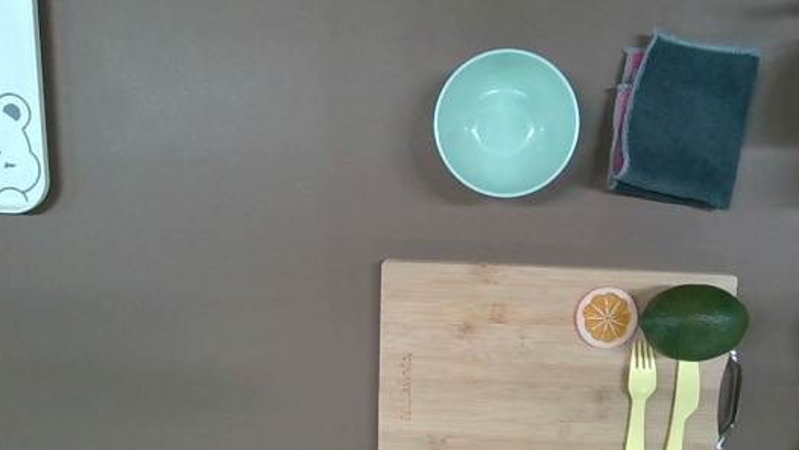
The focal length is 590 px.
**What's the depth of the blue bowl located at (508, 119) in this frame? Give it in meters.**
0.519 meters.

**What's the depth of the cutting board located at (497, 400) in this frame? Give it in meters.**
0.562 meters.

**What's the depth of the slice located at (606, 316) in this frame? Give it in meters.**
0.542 meters.

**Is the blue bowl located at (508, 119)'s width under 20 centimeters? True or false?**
True.

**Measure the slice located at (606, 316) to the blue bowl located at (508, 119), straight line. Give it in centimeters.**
20.1 centimeters.

